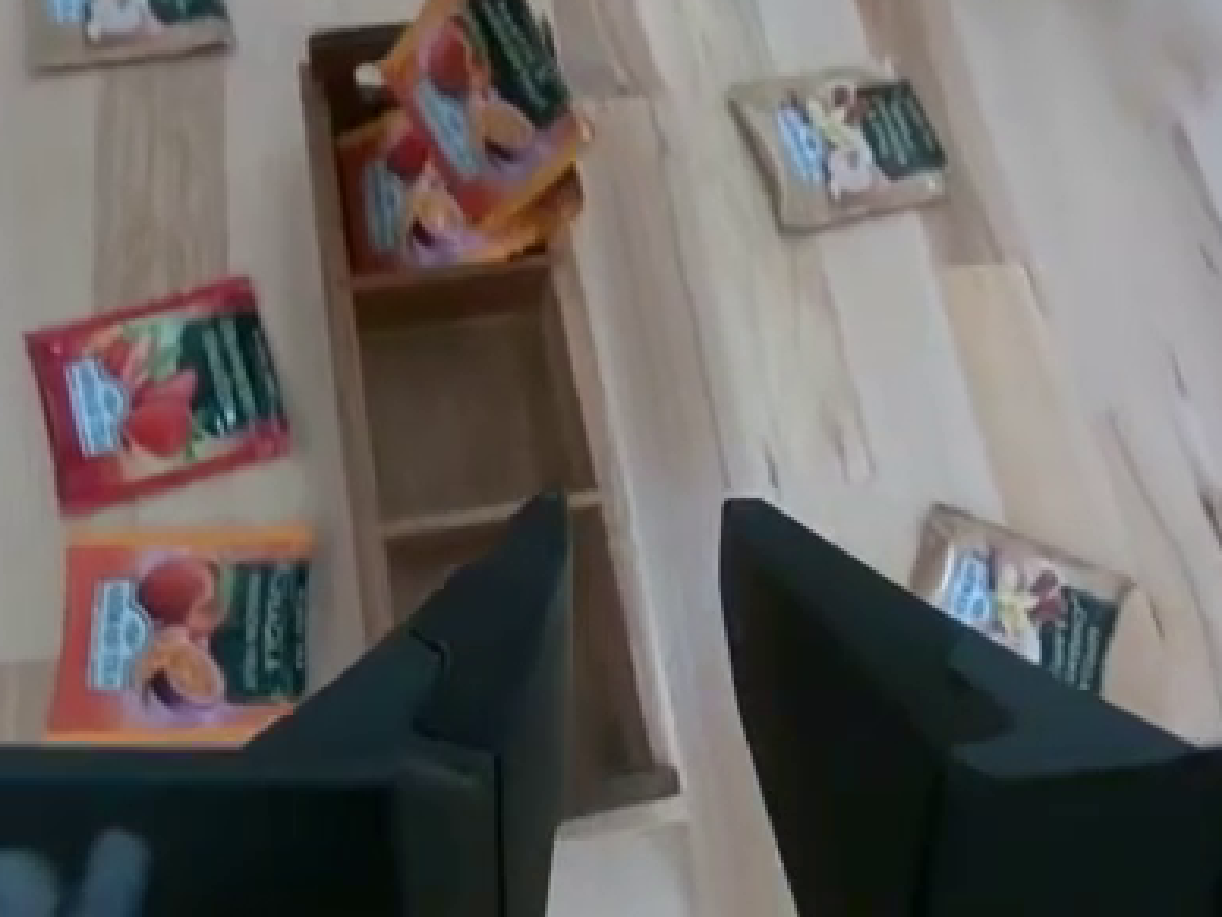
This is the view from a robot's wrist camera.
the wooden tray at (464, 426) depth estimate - 34.7 centimetres
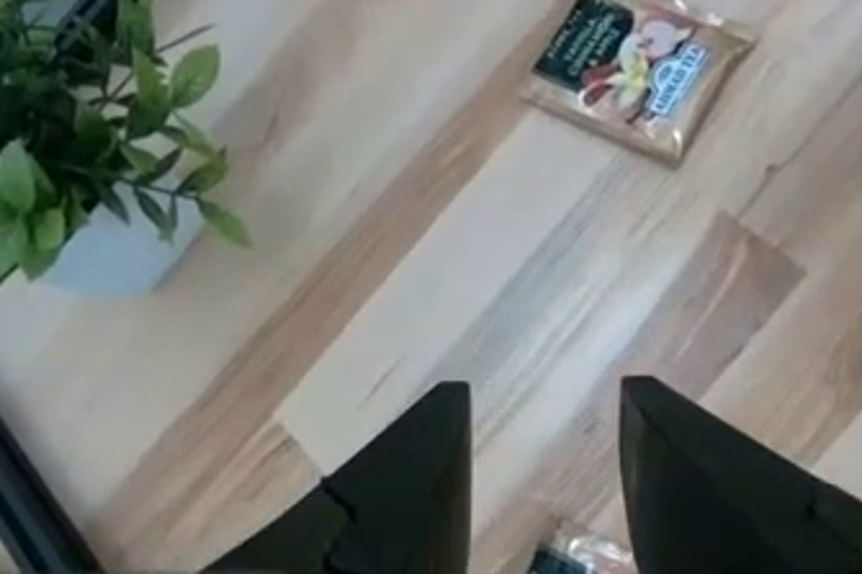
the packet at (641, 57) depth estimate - 33.9 centimetres
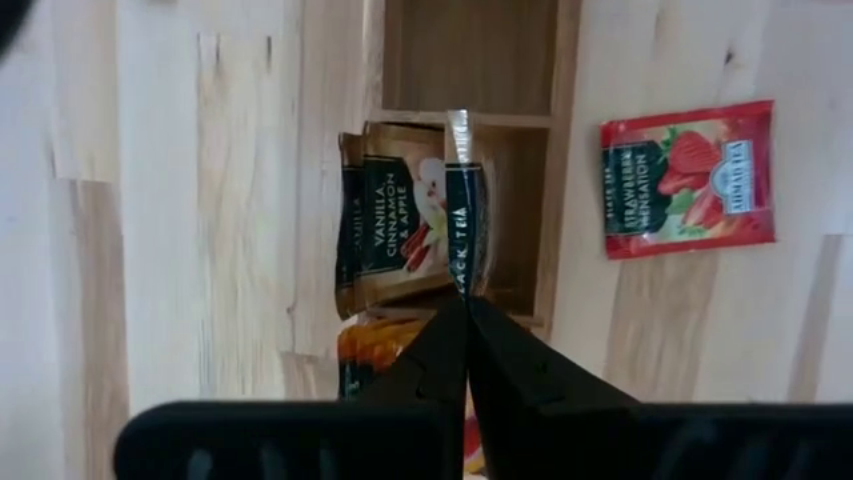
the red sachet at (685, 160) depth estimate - 19.6 centimetres
